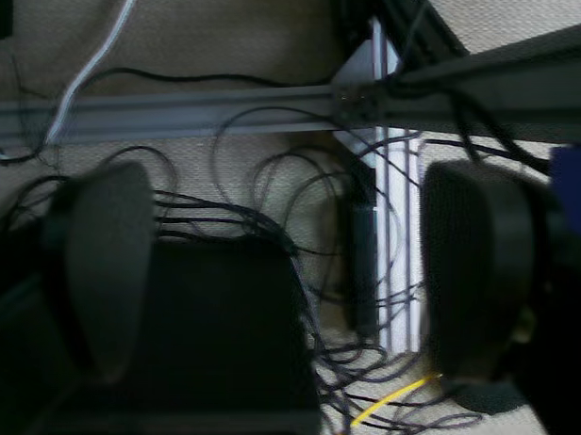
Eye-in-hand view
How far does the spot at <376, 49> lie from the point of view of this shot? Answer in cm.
I'd say 69.2cm.
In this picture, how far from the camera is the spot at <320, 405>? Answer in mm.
Roughly 329mm from the viewpoint.
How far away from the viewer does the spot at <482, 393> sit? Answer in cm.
I'd estimate 85.4cm.
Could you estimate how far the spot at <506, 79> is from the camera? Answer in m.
I'd estimate 0.317m.
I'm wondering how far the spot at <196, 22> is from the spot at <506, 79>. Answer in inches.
I get 20.4in.
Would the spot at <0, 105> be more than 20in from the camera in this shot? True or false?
True.
